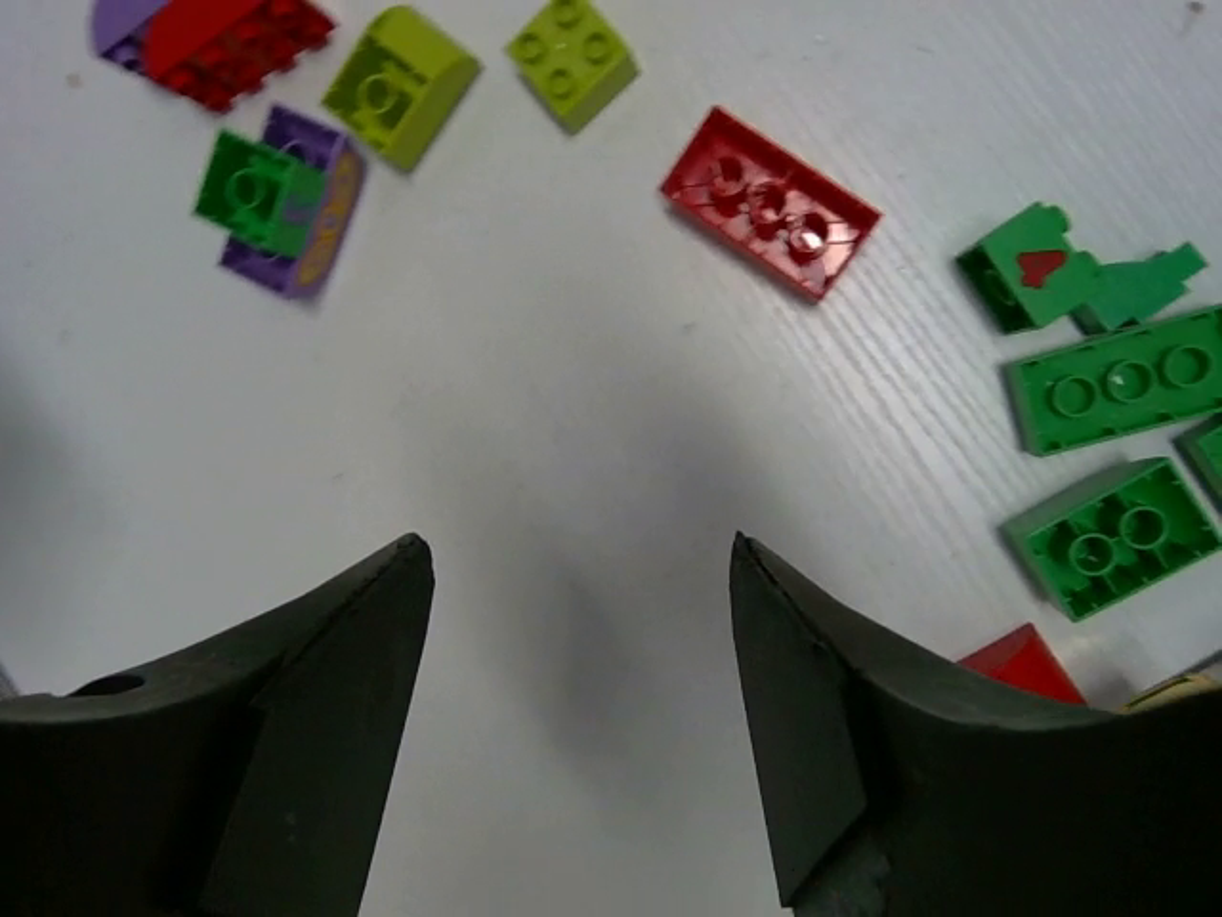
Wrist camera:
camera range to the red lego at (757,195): 23.6 cm
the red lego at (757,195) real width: 3.1 cm
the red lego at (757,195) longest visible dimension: 6.3 cm
